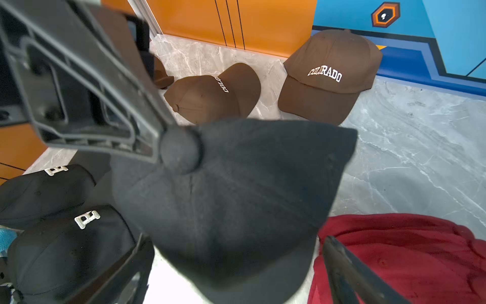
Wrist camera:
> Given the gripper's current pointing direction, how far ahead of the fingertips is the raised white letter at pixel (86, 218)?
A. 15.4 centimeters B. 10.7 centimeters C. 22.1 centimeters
A
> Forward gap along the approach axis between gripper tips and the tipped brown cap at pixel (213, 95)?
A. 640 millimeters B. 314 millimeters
B
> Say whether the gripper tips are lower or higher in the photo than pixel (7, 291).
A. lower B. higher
B
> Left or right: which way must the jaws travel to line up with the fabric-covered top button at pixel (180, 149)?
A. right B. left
B
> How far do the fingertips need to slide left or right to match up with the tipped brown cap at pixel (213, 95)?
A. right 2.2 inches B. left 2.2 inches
B
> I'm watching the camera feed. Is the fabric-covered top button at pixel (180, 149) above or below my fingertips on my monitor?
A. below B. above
B
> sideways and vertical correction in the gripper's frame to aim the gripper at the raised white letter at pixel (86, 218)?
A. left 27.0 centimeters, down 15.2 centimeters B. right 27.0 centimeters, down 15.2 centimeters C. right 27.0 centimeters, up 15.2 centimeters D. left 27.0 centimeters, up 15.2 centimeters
A
